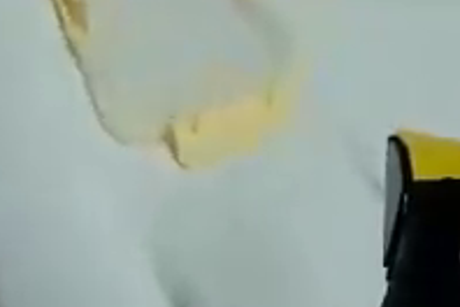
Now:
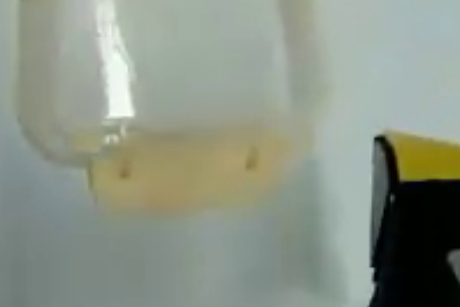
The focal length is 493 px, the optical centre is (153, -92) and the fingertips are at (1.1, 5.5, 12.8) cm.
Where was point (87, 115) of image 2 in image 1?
[149, 113]
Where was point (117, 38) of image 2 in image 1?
[148, 64]
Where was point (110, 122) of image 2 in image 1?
[167, 115]
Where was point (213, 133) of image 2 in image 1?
[237, 96]
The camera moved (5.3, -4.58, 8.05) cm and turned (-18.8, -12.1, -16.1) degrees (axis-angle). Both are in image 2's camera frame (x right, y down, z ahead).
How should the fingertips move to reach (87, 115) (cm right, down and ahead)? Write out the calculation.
In image 1: (149, 113)
Lens distortion: large, but it has little effect on this depth
Without the rotation = (149, 113) rotated by (18.8, 12.1, 16.1) degrees = (219, -51)
Disparity in y = -51 - 115 = -166 px
Pixels from centre = -51 - (-92) = 41 px
Depth = (focal length * move down - pixels from centre * move ahead) / disparity = (493 * (-4.58) - 41 * 8.05) / (-166) = (-2257.94 - 330.05) / (-166) = -2587.99 / (-166) = 15.6 cm
Right of the camera ≈ -2.2 cm
Down from the camera ≈ 7.0 cm
From the fingertips = (right, down, depth) - fingertips = (-2.2, 7.0, 15.6) - (1.1, 5.5, 12.8) = (-3.3, 1.5, 2.8) cm
Between the fingers? no
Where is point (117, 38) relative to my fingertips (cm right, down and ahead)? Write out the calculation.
In image 1: (148, 64)
Lens distortion: small
Without the rotation = (148, 64) rotated by (18.8, 12.1, 16.1) degrees = (231, -93)
Disparity in y = -93 - 38 = -131 px
Pixels from centre = -93 - (-92) = -1 px
Depth = (focal length * move down - pixels from centre * move ahead) / disparity = (493 * (-4.58) - (-1) * 8.05) / (-131) = (-2257.94 - (-8.05)) / (-131) = -2249.89 / (-131) = 17.2 cm
Right of the camera = (x - centre x) * depth / focal length = (117 - 153) * 17.2 / 493 = -1.3 cm
Down from the camera = (y - centre y) * depth / focal length = (38 - (-92)) * 17.2 / 493 = 4.5 cm
From the fingertips = (right, down, depth) - fingertips = (-1.3, 4.5, 17.2) - (1.1, 5.5, 12.8) = (-2.4, -1.0, 4.4) cm
Between the fingers? no
